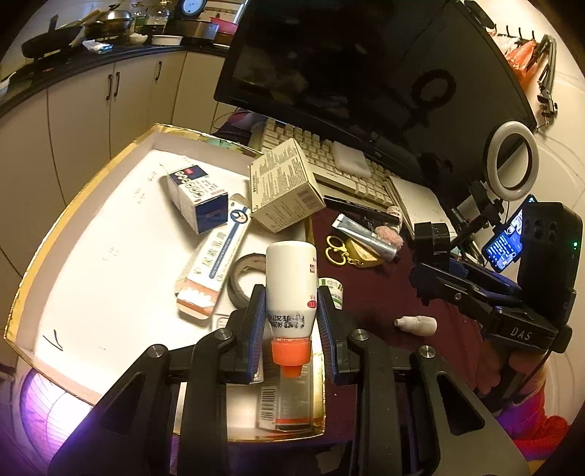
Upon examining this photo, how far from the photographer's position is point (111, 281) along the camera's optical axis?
142 mm

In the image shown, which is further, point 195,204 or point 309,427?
point 195,204

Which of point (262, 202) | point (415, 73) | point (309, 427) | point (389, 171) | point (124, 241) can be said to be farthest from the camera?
point (389, 171)

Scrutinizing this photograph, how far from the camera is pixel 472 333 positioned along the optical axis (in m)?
0.310

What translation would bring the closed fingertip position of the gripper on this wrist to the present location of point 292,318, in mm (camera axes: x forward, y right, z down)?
(-28, 1, 3)

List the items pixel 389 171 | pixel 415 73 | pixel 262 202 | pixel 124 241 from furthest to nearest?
pixel 389 171
pixel 415 73
pixel 262 202
pixel 124 241

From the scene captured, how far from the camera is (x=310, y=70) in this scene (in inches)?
12.15

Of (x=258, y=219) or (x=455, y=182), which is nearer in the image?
(x=258, y=219)

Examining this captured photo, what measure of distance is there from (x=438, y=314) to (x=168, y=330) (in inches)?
14.99

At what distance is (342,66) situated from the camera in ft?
0.980

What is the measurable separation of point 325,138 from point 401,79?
20.4 centimetres

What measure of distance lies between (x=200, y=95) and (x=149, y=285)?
1.620 m

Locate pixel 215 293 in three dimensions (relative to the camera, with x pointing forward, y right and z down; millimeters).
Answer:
(166, -58, 42)

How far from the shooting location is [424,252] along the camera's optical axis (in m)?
0.141

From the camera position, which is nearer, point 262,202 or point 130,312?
point 130,312

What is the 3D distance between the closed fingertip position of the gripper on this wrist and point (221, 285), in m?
0.069

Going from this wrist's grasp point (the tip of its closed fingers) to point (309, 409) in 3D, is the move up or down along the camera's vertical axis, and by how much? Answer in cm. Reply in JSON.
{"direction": "down", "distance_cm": 7.8}

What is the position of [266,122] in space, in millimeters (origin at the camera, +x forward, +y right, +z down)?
(386, -44, -222)

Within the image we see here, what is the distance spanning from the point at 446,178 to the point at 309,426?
626 mm

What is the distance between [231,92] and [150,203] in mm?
267

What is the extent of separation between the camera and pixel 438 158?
44.1 cm

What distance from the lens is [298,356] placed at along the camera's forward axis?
9.9cm

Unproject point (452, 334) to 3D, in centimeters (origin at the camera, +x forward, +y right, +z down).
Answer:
(28.4, 27.6, 16.2)

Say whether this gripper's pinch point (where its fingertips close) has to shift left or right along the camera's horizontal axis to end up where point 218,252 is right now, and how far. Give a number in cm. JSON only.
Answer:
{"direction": "left", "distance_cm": 6.3}

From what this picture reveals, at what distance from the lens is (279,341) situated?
0.103 metres

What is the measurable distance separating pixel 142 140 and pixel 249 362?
0.284 m

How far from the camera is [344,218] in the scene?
0.312 meters
